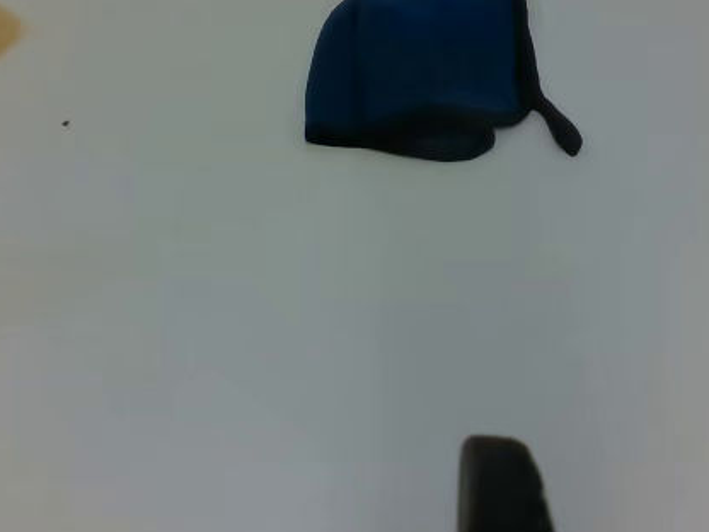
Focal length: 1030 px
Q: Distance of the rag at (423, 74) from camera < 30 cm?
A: no
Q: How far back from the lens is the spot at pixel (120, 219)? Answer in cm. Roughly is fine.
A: 56
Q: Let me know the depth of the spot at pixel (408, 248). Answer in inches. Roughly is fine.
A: 22
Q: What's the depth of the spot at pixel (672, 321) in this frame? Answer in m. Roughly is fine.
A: 0.54
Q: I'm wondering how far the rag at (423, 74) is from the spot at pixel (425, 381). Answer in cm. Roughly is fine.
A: 19
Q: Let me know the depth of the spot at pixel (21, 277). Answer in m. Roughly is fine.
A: 0.54
